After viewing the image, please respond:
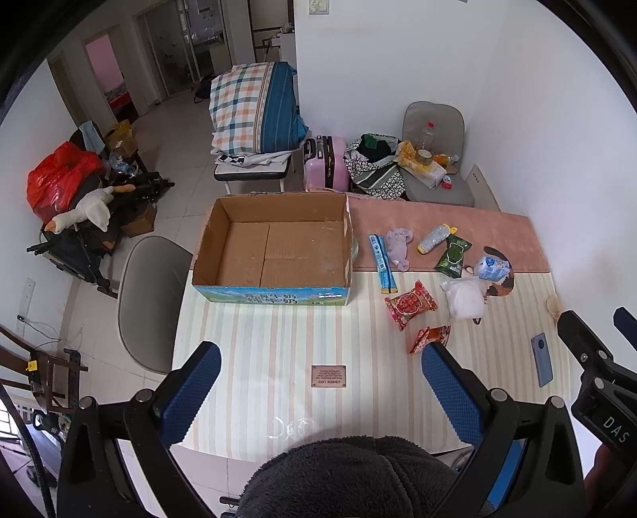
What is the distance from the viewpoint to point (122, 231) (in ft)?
5.230

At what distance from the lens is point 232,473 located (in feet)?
2.953

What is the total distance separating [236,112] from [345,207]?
3.169 ft

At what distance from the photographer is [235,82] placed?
0.992 metres

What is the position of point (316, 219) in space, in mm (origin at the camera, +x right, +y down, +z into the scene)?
(-11, -144, 665)

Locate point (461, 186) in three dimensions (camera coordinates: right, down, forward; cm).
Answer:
(80.3, -48.5, 116.4)

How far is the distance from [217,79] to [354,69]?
79.4 cm

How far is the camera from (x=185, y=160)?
6.434 ft

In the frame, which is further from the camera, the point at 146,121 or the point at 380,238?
the point at 146,121

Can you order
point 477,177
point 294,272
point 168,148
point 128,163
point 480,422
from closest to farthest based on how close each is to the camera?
point 480,422 → point 294,272 → point 477,177 → point 128,163 → point 168,148

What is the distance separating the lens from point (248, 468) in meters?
0.922

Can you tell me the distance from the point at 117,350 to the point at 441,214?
1.978 metres

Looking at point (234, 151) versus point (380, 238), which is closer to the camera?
point (380, 238)

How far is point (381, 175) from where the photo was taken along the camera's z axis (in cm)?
120.9

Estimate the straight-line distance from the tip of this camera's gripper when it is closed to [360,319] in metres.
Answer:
0.442

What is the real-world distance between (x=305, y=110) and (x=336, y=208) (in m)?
0.893

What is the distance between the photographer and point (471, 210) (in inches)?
27.97

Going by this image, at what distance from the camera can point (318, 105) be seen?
1.110 metres

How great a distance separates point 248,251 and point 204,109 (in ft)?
10.278

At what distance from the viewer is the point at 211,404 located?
18.16 inches

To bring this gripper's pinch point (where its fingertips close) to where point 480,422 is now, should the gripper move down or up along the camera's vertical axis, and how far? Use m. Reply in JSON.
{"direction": "down", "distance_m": 0.019}

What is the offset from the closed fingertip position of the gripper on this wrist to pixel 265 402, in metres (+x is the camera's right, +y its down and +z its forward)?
(-0.119, 0.251, 0.341)

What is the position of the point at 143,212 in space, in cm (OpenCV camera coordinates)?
(-138.7, -46.4, 151.9)

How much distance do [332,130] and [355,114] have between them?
17.0 centimetres

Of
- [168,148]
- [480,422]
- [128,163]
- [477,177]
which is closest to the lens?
[480,422]

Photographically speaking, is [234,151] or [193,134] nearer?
[234,151]

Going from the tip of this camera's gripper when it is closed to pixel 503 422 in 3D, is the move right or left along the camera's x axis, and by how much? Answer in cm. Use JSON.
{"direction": "right", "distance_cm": 6.2}
